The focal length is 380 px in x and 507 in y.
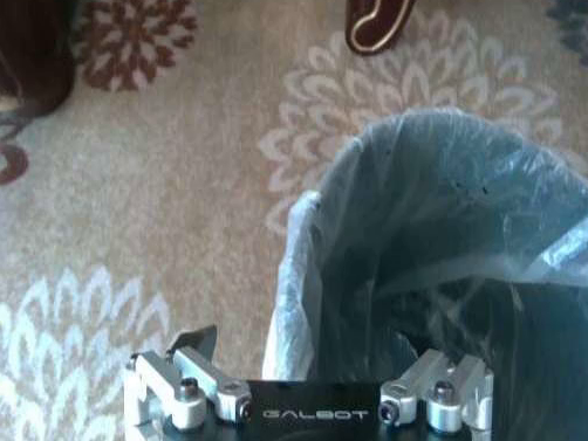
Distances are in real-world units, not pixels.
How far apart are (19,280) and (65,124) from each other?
0.196 metres

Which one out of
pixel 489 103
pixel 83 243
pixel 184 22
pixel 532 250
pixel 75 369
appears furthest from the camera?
pixel 184 22

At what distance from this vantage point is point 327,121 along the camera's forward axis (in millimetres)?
572

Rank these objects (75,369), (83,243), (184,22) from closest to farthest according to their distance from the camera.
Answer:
1. (75,369)
2. (83,243)
3. (184,22)

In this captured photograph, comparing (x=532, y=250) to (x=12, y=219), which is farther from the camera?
(x=12, y=219)

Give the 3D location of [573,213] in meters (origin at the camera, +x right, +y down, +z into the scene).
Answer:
(0.184, -0.004, 0.254)

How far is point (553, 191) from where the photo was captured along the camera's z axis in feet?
0.843

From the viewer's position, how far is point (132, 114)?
0.586m

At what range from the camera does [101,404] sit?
0.438 meters

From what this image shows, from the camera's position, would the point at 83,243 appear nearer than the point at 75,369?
No

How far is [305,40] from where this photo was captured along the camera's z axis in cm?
63.5

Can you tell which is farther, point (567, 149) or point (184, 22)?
point (184, 22)

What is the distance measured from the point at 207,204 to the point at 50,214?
224 mm

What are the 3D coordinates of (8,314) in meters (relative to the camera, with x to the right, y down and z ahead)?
(-0.367, 0.090, 0.475)

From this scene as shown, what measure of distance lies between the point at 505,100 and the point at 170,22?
0.558 m

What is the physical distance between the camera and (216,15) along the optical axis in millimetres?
663

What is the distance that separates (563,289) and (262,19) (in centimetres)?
54.7

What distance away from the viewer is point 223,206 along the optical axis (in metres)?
0.524

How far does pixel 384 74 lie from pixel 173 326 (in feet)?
1.378

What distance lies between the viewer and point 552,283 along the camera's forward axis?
0.900ft

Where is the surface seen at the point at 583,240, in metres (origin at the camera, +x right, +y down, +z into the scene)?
(0.191, 0.010, 0.254)

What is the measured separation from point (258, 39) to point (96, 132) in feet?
0.930

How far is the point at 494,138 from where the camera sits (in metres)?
0.258
